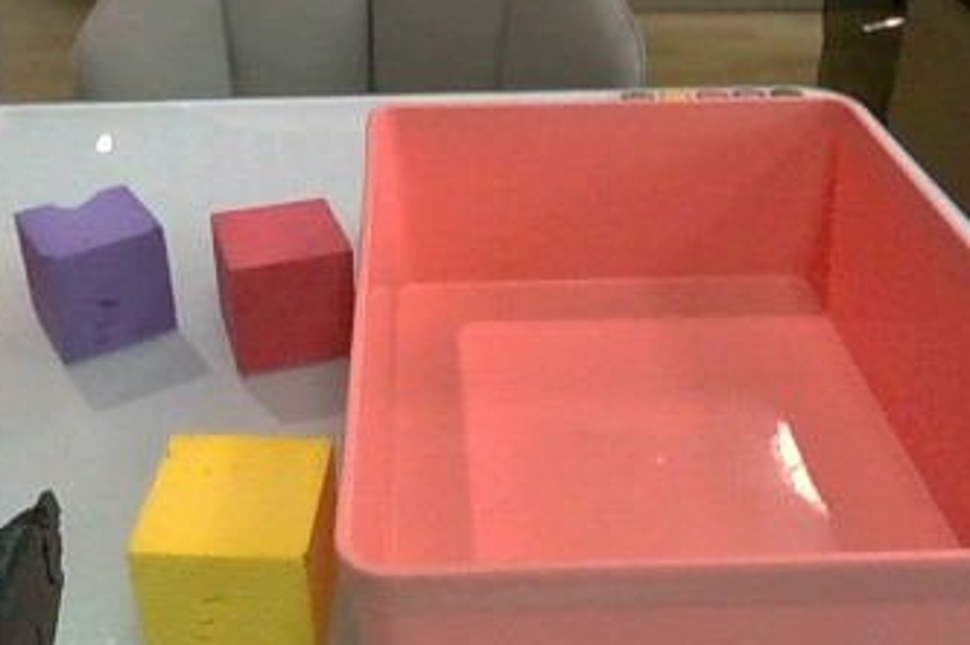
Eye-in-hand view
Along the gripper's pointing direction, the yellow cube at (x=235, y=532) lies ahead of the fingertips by 211 mm.
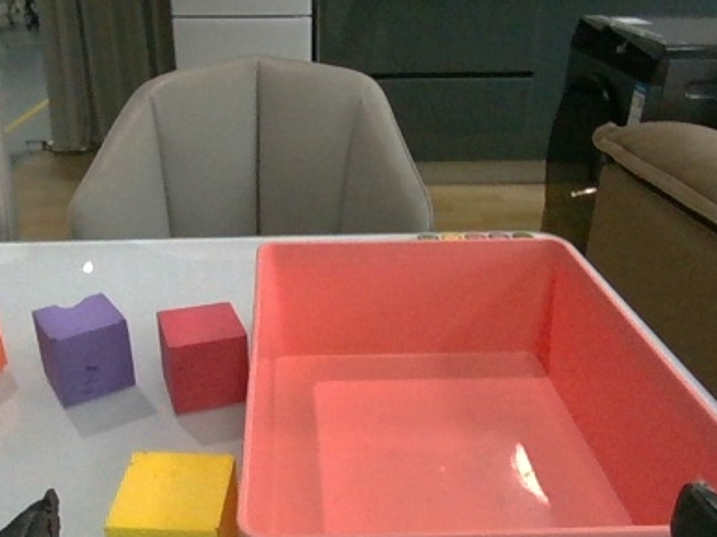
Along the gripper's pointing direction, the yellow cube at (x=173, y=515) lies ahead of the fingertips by 210 mm.
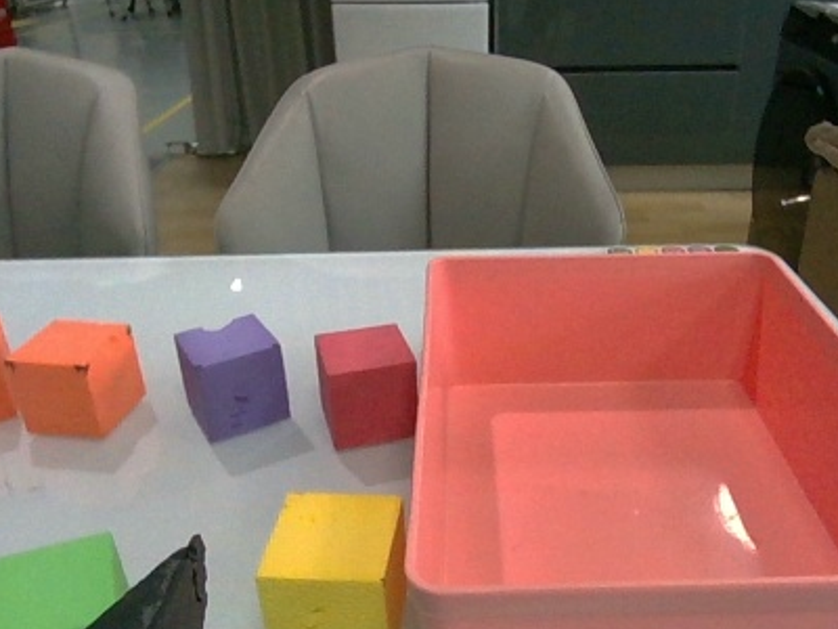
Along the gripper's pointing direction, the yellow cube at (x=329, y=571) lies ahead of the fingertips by 208 mm.
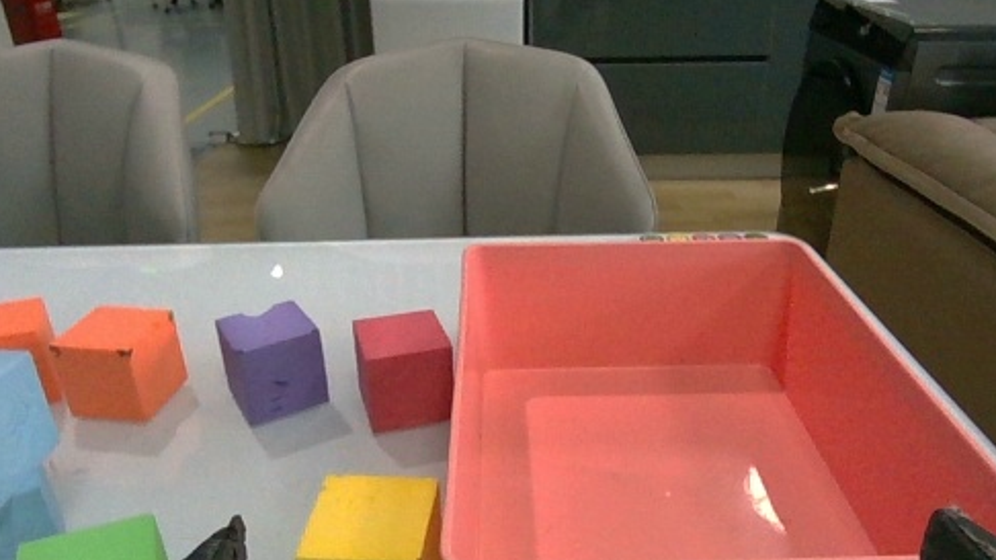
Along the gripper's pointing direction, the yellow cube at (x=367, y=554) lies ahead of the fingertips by 205 mm.
